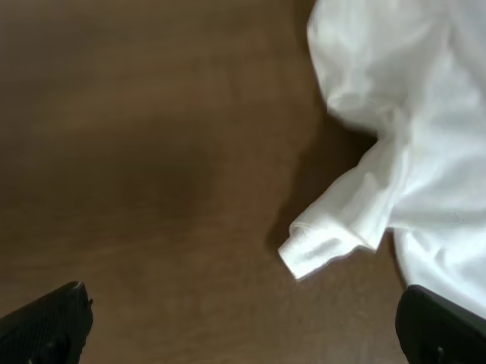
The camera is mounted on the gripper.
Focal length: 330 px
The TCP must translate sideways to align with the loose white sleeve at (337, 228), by 5 cm right.
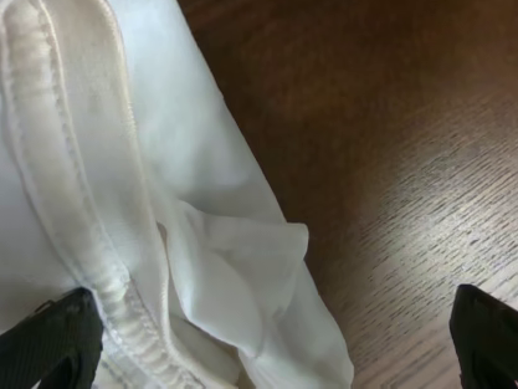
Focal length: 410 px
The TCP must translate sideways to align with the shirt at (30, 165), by 7 cm left.
